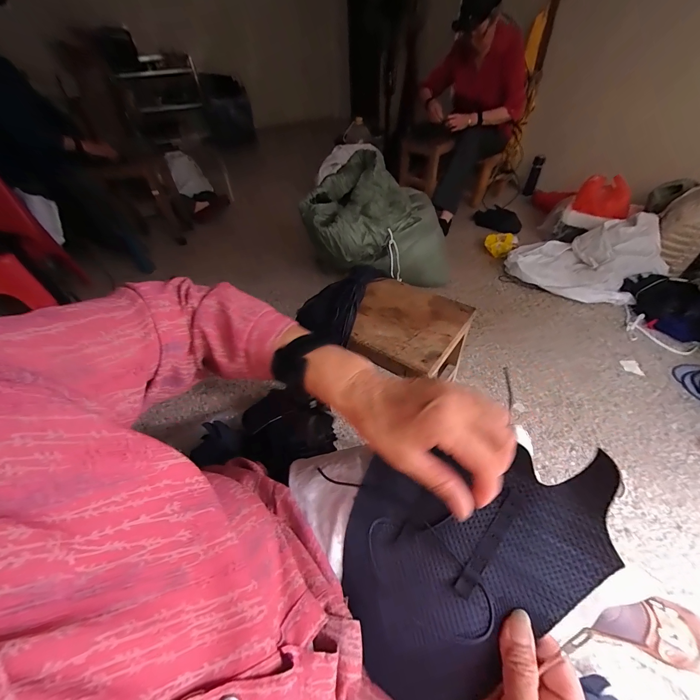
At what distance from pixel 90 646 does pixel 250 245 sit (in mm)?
1869

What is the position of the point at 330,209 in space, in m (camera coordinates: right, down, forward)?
(-0.073, -0.512, 1.133)

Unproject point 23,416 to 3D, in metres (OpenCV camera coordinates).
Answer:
(-0.166, 0.034, 0.158)

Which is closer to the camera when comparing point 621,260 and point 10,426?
point 10,426

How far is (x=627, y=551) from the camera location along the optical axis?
697 millimetres

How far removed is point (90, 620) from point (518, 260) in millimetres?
1559

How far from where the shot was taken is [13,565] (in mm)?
141

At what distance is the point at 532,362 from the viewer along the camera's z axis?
1068mm

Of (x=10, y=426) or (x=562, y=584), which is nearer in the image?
(x=10, y=426)

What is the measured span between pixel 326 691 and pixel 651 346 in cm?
143.2

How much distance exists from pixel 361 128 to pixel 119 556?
7.007 ft

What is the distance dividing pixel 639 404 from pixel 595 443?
23.2 centimetres

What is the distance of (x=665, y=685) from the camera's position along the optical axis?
0.556m

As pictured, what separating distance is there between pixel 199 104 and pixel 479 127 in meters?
1.885

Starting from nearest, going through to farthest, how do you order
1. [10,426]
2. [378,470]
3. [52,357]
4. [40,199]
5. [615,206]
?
[10,426] → [52,357] → [378,470] → [40,199] → [615,206]

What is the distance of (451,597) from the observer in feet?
0.818

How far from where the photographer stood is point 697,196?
1184 mm

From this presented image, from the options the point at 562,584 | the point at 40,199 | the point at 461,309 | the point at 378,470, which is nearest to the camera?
the point at 562,584

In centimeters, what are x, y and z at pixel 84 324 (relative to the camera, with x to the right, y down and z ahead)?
(-18.3, -1.7, 21.4)

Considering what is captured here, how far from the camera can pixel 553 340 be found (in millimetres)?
1123

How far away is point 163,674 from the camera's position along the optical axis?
0.165 metres

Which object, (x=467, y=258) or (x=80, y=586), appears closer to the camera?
(x=80, y=586)

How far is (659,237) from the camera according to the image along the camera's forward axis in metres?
1.292
